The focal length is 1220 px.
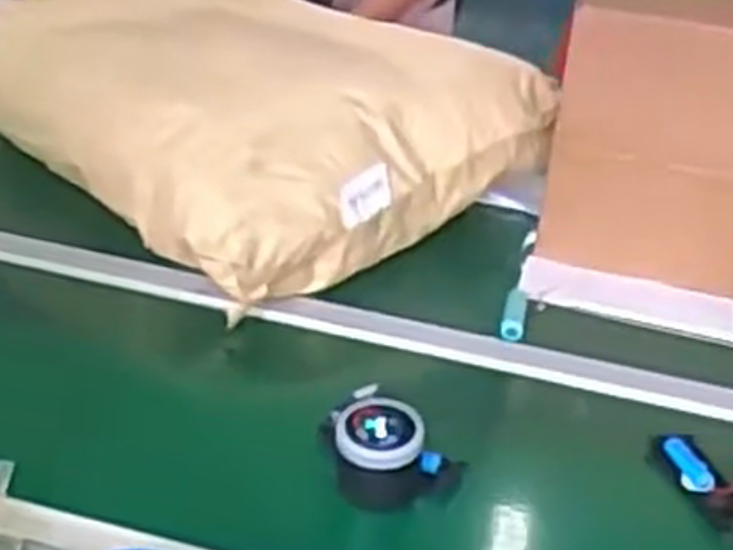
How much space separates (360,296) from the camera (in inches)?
43.33

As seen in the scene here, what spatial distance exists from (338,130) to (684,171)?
0.327 meters

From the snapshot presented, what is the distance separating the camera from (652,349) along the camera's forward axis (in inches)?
44.71

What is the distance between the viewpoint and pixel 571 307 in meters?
1.150

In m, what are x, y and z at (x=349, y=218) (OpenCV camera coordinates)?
(-0.015, -0.049, 1.051)

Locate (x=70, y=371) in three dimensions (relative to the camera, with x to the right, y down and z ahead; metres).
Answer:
(-0.310, 0.101, 1.265)

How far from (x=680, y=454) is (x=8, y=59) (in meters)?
0.770

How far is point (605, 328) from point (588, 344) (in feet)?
0.089

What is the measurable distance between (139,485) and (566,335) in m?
0.492

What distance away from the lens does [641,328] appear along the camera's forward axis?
3.754 ft

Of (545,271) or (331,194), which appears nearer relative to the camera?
(331,194)

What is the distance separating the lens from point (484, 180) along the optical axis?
1180 mm

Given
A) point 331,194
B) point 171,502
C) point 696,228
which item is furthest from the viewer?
point 171,502

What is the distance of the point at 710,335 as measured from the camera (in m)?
1.138

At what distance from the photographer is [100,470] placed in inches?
50.81

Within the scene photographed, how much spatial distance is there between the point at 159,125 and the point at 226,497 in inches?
17.93

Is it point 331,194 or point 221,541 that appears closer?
point 331,194

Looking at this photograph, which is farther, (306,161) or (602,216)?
(602,216)

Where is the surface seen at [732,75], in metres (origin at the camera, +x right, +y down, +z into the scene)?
(0.326, -0.178, 1.104)

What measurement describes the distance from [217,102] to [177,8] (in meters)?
0.175

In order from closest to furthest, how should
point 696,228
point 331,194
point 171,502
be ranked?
1. point 331,194
2. point 696,228
3. point 171,502

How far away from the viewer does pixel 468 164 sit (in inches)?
45.58

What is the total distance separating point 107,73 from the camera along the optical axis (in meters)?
1.156
